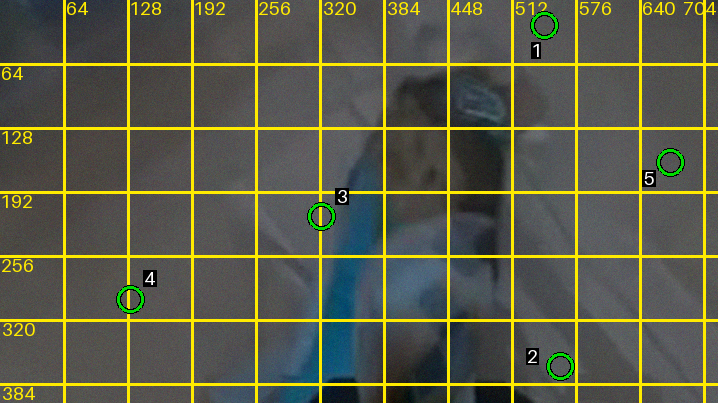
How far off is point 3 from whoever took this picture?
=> 19.6 cm
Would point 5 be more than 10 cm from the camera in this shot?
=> yes
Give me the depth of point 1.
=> 19.9 cm
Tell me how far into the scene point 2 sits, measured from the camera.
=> 18.7 cm
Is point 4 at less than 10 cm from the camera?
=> no
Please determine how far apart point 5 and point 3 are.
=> 7.7 cm
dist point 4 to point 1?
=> 11.1 cm
